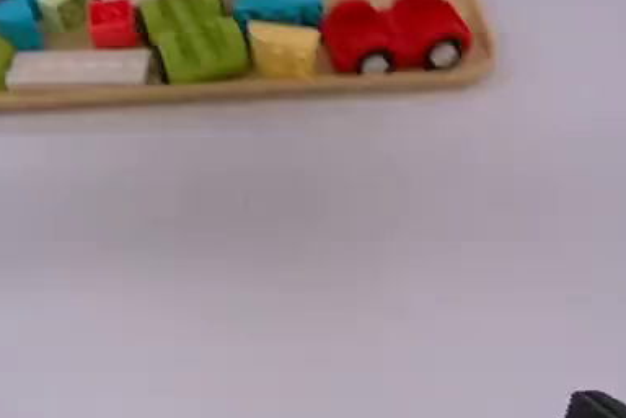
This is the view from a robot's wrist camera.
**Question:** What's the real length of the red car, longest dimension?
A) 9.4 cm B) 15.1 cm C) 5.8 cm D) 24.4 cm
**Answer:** A

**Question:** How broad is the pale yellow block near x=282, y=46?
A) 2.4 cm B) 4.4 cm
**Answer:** B

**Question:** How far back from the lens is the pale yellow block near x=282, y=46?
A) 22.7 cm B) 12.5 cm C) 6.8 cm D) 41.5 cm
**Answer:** D

